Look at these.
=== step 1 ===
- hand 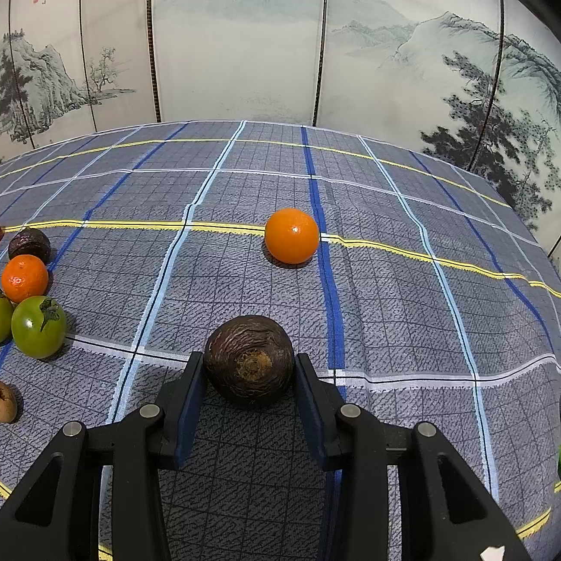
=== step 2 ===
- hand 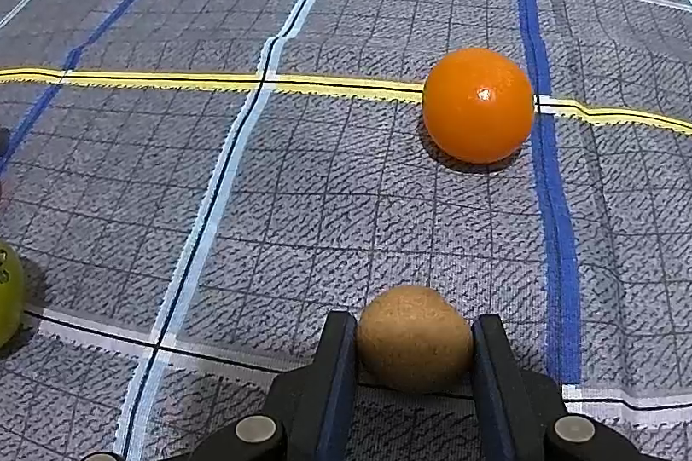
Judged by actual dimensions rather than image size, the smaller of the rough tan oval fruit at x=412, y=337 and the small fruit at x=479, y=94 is the rough tan oval fruit.
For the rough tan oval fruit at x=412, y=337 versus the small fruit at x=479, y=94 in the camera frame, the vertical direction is down.
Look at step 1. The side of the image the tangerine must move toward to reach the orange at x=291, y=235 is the right.
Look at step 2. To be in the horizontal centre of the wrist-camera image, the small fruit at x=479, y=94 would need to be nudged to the left.
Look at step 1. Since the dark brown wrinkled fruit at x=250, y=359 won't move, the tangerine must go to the right in the image to meet it.
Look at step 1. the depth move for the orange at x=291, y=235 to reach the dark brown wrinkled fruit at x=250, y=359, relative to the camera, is closer
